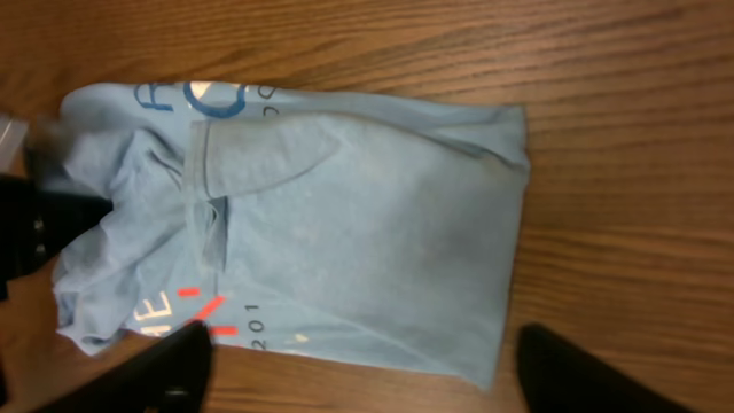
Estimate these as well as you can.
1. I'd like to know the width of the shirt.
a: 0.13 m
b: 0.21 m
b: 0.21 m
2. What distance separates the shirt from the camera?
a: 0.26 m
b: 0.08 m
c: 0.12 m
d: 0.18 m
a: 0.26 m
